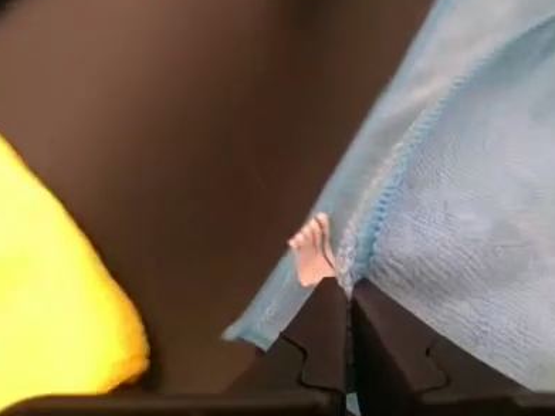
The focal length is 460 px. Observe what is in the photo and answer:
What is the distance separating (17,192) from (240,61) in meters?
0.127

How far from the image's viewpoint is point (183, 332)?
0.176m

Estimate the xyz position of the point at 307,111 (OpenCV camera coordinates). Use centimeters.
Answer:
(1.5, -4.6, 22.2)

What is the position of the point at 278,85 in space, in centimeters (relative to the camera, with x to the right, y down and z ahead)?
(0.1, -6.2, 23.5)

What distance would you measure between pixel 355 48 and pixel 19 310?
19.5 cm

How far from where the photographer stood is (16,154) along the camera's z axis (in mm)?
246

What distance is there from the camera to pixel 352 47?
0.238 meters

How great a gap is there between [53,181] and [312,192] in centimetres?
13.0

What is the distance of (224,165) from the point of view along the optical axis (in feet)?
0.705

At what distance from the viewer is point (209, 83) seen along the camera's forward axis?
0.246 meters

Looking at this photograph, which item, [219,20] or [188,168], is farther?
[219,20]

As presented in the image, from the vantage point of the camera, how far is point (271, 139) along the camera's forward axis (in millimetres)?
217

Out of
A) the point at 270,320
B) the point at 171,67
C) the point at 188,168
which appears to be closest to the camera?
the point at 270,320

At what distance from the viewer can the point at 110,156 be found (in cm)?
23.3

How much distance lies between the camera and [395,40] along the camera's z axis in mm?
235

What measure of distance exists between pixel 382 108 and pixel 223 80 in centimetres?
8.7

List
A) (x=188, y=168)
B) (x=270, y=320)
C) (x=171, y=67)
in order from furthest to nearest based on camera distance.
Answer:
(x=171, y=67) → (x=188, y=168) → (x=270, y=320)

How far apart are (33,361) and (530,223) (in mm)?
188

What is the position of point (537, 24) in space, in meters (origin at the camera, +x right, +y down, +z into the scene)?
(0.117, -0.082, 0.201)

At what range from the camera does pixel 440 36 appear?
0.220m

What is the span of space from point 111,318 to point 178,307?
0.081ft

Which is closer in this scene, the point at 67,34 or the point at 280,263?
the point at 280,263

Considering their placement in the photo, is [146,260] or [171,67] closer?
[146,260]
